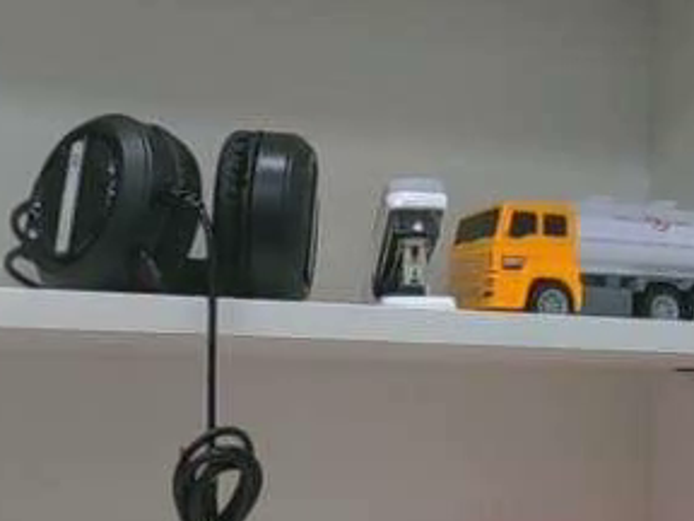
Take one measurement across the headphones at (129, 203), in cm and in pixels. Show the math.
Physical size ≈ 15.5 cm
Endpoints: (28, 198), (317, 214)
Size in the image = √((317 − 28)² + (214 − 198)²) = 289 px
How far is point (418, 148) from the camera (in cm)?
74.5
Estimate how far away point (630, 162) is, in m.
0.799
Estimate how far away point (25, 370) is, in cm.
65.8
